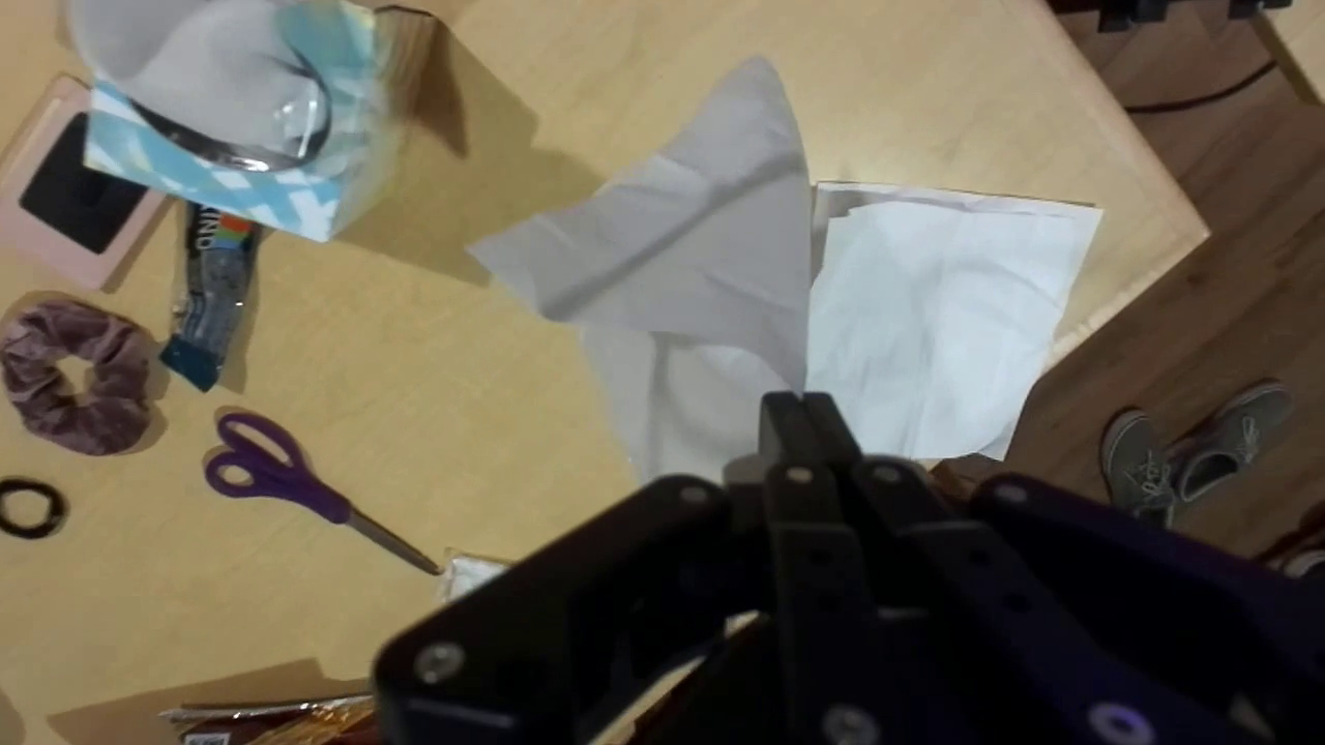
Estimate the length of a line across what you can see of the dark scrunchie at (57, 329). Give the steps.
True size ≈ 10.6 cm
Opposite edges: (74, 451), (76, 302)
Size in pixels = sqrt((76 - 74)^2 + (451 - 302)^2) = 149 px
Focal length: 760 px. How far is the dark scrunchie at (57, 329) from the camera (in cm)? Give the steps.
Depth = focal length * true size / size in pixels = 760 * 10.6 / 149 = 54.1 cm
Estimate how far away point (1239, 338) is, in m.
1.461
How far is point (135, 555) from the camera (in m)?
0.590
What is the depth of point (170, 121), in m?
0.334
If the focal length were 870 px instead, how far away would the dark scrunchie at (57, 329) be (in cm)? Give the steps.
Depth = focal length * true size / size in pixels = 870 * 10.6 / 149 = 61.9 cm
